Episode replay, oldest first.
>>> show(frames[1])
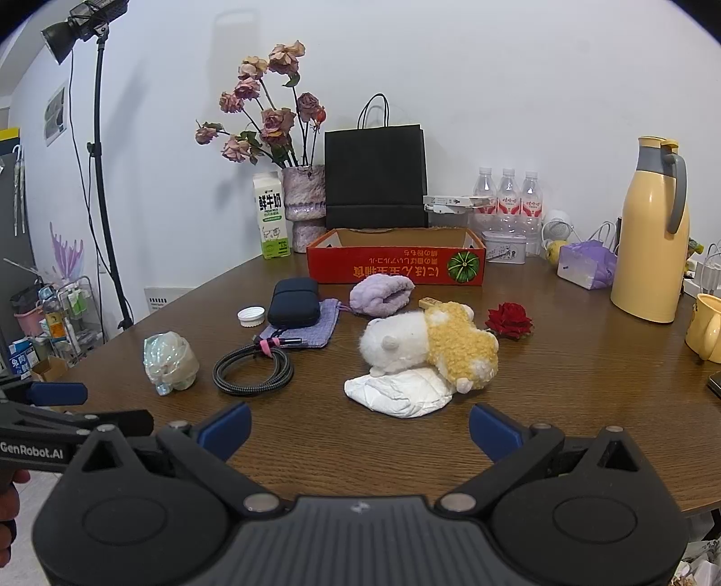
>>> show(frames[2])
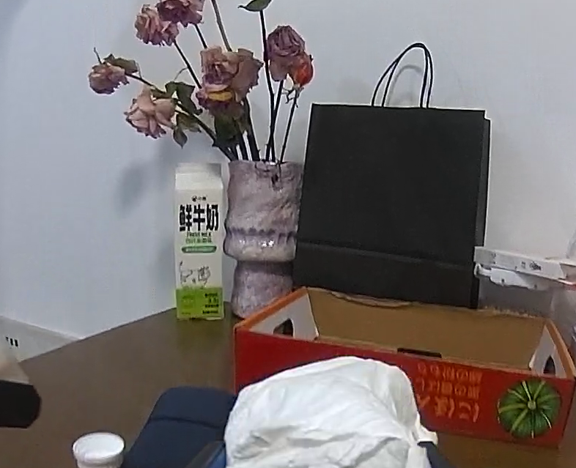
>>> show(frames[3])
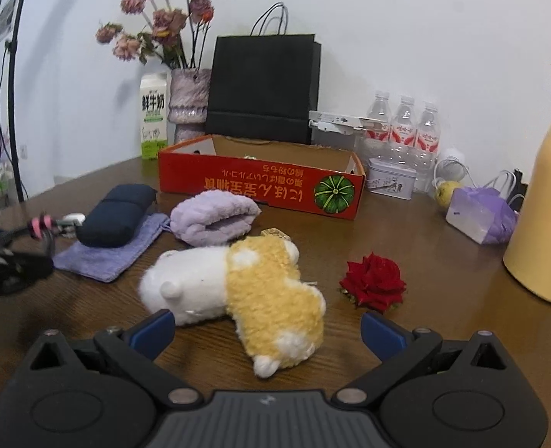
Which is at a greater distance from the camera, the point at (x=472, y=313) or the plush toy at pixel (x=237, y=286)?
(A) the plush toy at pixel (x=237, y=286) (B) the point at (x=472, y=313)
B
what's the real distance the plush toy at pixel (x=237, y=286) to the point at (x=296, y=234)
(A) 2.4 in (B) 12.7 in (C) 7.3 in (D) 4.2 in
C
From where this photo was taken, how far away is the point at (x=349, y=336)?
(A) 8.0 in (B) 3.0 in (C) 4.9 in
A
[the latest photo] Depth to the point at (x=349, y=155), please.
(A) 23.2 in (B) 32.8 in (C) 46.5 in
A
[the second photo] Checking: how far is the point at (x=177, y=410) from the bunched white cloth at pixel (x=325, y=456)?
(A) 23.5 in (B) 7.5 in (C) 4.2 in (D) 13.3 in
D
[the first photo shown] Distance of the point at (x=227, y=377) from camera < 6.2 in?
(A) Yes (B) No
B
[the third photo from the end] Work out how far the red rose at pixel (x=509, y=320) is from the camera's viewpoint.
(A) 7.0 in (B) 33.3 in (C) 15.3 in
C
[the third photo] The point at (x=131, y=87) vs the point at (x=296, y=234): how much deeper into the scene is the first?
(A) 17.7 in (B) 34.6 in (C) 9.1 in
A
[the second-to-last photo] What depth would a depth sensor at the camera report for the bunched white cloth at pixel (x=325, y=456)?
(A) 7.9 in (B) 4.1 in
B
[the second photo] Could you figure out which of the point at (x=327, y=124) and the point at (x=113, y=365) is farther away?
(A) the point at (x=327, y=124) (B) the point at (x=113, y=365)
A
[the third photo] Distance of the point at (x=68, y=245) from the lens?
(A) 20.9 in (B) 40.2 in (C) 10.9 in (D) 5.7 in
C
